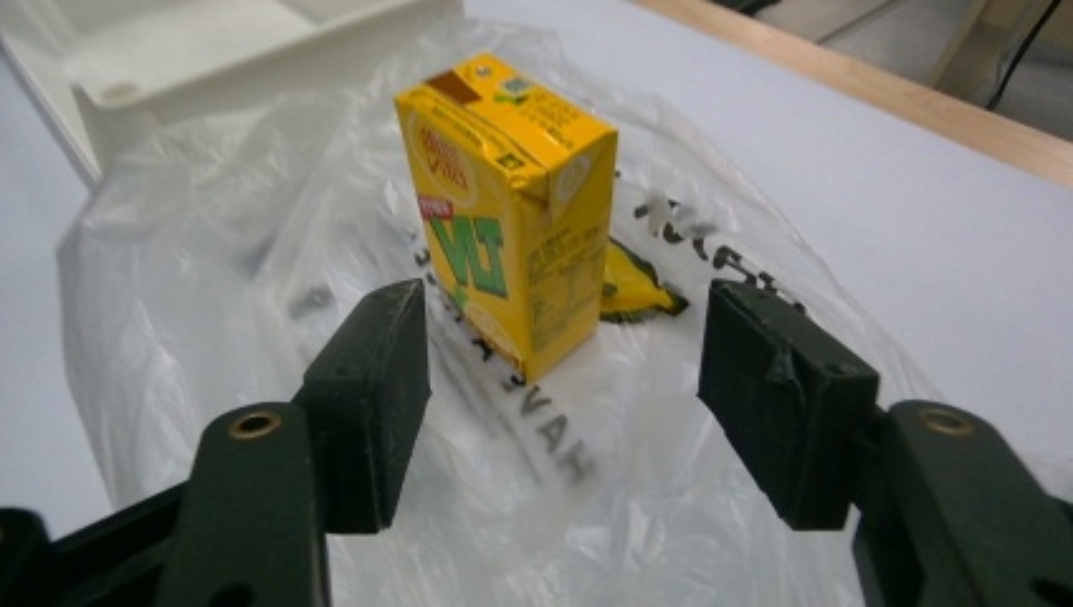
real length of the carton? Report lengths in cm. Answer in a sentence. At its longest, the carton measures roughly 11.6 centimeters.
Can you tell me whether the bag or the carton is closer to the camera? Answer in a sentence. Looking at the bag and the carton, what sits nearer the lens is the carton.
